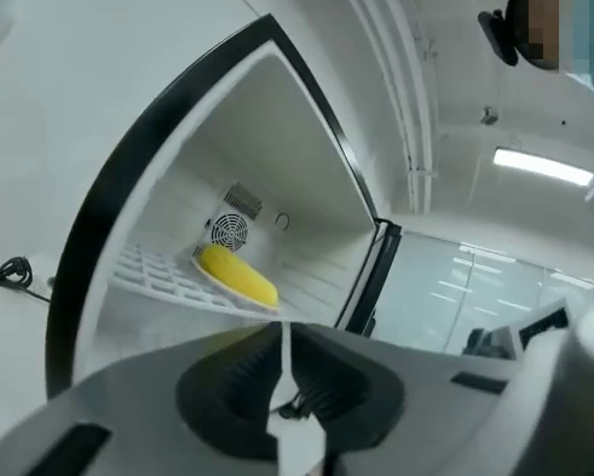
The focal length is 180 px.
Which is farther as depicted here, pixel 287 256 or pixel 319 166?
pixel 287 256

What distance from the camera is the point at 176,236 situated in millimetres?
279

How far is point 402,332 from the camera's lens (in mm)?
2227

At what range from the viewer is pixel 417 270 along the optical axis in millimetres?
2423

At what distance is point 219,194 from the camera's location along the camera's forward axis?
321 millimetres

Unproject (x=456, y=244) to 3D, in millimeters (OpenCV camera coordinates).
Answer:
(2370, 99, 2237)

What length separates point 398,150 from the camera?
2.22m

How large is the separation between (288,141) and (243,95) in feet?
0.27

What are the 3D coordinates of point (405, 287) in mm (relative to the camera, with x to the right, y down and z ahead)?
(1598, 730, 2428)

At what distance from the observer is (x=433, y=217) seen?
2477 millimetres

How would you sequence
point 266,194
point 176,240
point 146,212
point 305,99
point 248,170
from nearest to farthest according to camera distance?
point 305,99 < point 146,212 < point 176,240 < point 248,170 < point 266,194

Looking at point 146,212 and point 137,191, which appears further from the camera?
point 146,212

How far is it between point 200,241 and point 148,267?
141 mm

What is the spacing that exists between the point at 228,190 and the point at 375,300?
1.207ft

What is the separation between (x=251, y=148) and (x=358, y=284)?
1.081 ft

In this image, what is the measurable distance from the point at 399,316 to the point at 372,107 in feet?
8.77

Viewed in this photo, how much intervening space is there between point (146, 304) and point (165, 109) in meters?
0.33

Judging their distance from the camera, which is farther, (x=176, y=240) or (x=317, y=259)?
(x=317, y=259)

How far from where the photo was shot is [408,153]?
1.76m

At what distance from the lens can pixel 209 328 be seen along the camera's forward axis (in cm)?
36.9

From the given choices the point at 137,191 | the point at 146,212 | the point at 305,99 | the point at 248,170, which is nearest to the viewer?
the point at 137,191

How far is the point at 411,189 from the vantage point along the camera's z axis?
7.464 ft

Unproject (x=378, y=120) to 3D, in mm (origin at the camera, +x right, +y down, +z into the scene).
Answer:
(906, -1290, 1721)
